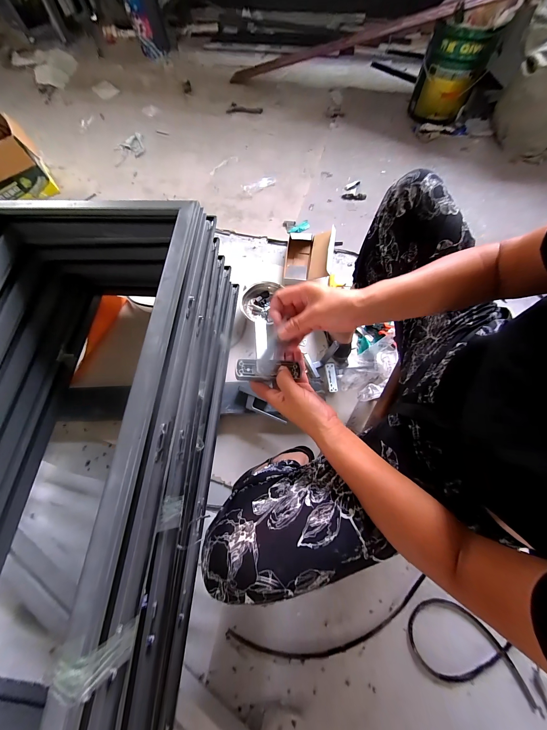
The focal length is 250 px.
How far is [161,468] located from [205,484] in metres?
0.319

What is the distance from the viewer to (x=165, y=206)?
589mm

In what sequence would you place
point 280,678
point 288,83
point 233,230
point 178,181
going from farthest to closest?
point 288,83 → point 178,181 → point 233,230 → point 280,678

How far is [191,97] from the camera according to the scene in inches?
63.75

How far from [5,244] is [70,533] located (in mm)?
789

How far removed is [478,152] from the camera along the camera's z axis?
49.07 inches

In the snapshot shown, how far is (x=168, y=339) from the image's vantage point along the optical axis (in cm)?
46.2

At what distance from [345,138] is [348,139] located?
0.018 meters

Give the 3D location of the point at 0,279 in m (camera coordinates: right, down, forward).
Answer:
(-0.696, -0.217, 0.648)

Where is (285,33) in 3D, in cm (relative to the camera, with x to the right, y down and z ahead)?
(8.3, -229.9, 176.6)

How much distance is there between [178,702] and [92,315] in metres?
1.106

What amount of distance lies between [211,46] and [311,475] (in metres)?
2.929

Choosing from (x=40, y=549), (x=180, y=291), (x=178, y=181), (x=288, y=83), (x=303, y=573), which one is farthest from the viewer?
(x=288, y=83)

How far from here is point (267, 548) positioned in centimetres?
28.6

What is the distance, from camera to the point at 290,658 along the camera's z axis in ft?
2.030

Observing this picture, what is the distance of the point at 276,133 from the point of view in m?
1.375

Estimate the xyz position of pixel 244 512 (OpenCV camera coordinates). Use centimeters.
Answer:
(-3.7, 18.5, 31.9)

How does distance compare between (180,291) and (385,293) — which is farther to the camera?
(180,291)

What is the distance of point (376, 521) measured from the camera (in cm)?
32.2

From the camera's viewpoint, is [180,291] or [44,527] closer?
[180,291]

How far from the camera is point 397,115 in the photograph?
143.4 centimetres

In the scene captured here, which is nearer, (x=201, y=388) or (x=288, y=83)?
(x=201, y=388)

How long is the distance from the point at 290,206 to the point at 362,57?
1.401 m
